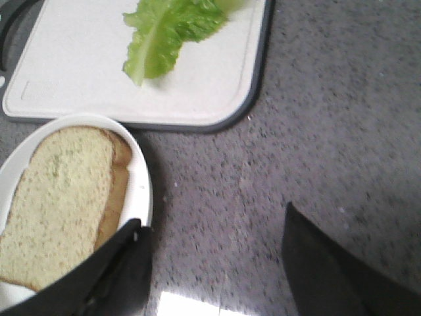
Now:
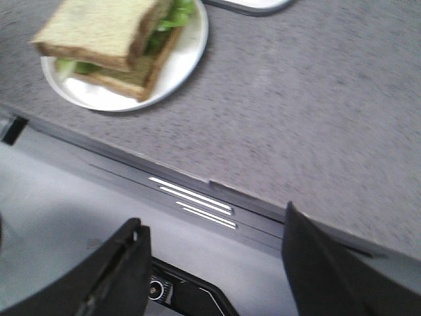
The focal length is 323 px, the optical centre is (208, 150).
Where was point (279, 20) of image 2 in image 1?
[244, 132]
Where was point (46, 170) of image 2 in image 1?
hidden
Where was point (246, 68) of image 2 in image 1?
[215, 217]
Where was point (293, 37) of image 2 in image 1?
[267, 153]
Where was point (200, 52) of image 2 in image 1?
[146, 216]
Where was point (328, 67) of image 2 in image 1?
[331, 191]
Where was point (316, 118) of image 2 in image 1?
hidden
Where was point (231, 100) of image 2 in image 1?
[204, 276]
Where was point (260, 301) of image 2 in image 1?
out of view
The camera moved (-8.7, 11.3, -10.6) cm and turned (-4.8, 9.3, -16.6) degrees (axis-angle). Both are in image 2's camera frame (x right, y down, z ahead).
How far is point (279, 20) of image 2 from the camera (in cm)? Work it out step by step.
Match in image 1: (244, 132)
Lens distortion: small
Without the rotation = (244, 132) rotated by (4.8, -9.3, 16.6) degrees = (200, 109)
Parallax in y = 109 − 20 = 89 px
Pixels from centre = 109 − 150 = -41 px
Depth = (focal length × move down − pixels from centre × move ahead) / parallax = (323 × 11.3 − (-41) × (-10.6)) / 89 = (3649.9 − 434.6) / 89 = 3215.3 / 89 = 36.1 cm
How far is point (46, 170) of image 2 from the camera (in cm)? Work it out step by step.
Match in image 1: hidden, so can't triangulate
Depth ≈ 131.1 cm
